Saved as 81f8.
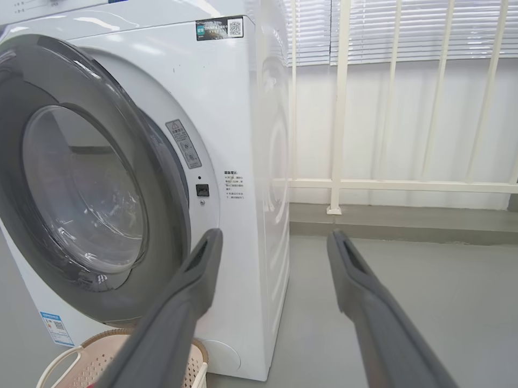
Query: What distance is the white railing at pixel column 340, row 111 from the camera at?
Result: 104.4 centimeters
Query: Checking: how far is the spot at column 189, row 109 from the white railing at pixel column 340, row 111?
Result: 81.2 centimeters
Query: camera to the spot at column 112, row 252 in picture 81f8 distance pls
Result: 53.0 centimeters
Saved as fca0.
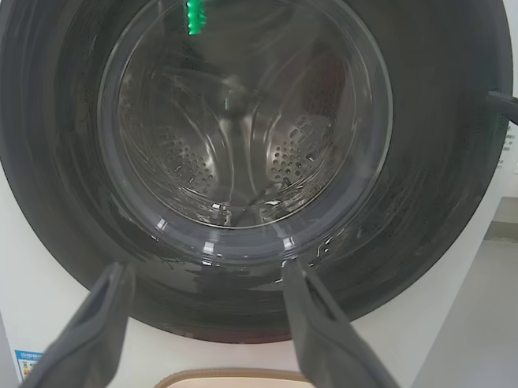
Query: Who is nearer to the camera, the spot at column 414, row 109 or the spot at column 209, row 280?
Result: the spot at column 414, row 109
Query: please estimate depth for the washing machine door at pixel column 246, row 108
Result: 41.4 centimeters
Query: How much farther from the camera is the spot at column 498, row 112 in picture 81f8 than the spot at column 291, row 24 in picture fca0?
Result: 67.1 centimeters
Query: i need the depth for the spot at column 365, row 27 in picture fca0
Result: 34.6 centimeters
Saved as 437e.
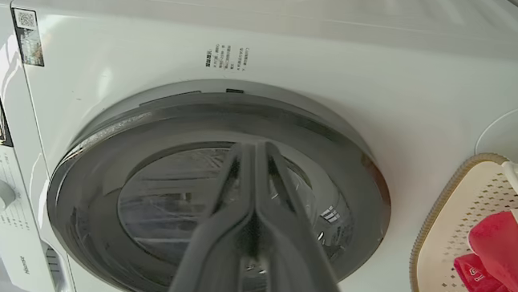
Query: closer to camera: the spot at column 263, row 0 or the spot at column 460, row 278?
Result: the spot at column 263, row 0
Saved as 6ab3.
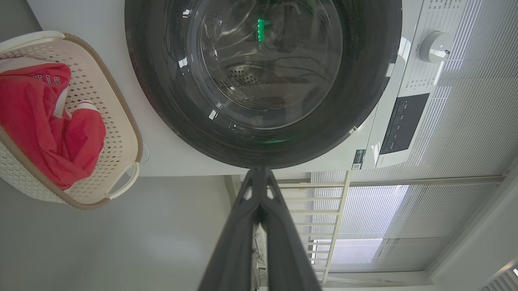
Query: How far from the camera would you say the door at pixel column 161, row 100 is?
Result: 38.9 centimeters
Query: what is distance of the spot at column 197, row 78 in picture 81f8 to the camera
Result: 36.6 centimeters
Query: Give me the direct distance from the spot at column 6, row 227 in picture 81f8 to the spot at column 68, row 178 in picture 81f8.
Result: 14.9 centimeters
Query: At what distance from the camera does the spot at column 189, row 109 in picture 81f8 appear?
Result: 38.2 centimeters
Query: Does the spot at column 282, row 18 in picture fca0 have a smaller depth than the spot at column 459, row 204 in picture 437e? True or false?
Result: true
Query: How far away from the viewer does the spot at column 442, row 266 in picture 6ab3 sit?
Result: 215.5 centimeters
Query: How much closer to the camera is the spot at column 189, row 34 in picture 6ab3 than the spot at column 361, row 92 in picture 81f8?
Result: 73.9 centimeters
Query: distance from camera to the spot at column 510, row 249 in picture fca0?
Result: 131.9 centimeters
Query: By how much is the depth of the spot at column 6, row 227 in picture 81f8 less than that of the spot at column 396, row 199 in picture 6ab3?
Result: 130.6 centimeters
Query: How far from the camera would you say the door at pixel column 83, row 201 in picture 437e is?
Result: 51.6 centimeters
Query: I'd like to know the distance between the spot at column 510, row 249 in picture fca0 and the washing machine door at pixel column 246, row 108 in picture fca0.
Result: 124.0 centimeters
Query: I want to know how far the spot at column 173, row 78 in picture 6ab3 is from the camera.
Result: 37.8 centimeters
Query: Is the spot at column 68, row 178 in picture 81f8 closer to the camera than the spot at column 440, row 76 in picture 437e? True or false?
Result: false
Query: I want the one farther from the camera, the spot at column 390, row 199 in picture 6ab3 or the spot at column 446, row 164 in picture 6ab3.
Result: the spot at column 390, row 199 in picture 6ab3
